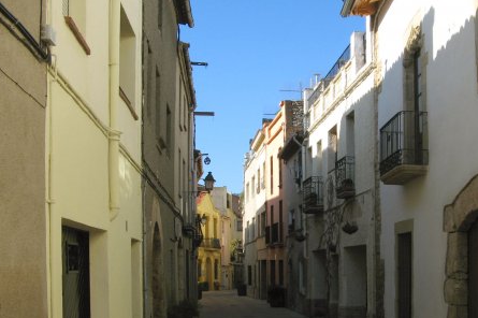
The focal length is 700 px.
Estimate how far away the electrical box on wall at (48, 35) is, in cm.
496.9
